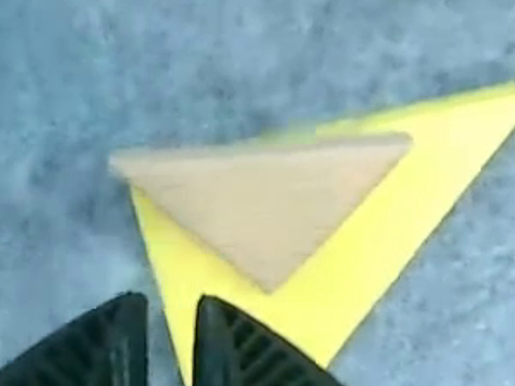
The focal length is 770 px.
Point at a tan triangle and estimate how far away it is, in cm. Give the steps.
Pixel: (266, 199)
Opposite edges: (259, 140), (270, 292)
Apparent span = sqrt((270 - 259)^2 + (292 - 140)^2) = 152 px
True span: about 2.8 cm
Distance from the camera = focal length * true span / apparent span = 770 * 2.8 / 152 = 14.2 cm
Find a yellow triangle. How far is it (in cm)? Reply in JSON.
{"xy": [385, 223], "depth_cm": 13.6}
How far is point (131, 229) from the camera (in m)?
0.145
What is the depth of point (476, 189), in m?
0.140
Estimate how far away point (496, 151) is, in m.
0.137
